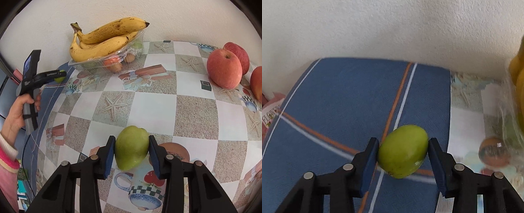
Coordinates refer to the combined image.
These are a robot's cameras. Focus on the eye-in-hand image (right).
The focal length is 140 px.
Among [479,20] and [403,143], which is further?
[479,20]

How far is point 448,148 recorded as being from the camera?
0.136m

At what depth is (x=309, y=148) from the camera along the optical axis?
15.1 centimetres

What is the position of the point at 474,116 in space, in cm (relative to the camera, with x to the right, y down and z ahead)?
(10.4, 1.4, 15.3)

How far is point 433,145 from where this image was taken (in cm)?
10.2

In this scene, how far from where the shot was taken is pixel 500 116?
0.485 ft

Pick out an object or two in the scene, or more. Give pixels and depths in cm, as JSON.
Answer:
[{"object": "blue striped cloth", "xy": [345, 108], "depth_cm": 18.1}, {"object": "small green fruit", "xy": [402, 150], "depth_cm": 10.1}]

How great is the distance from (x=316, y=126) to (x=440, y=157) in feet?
0.534

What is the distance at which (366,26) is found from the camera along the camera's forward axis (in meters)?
0.186

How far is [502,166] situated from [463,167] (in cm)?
10.2

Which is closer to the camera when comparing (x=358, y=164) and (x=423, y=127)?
(x=358, y=164)

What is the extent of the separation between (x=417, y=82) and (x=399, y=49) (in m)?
0.064

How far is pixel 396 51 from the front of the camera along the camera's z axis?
0.702 ft

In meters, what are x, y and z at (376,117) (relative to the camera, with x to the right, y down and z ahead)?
(-0.020, 0.013, 0.169)

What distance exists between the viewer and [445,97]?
0.572 ft

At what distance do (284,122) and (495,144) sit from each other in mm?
315

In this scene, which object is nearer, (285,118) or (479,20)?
(479,20)

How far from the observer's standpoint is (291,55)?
0.272m
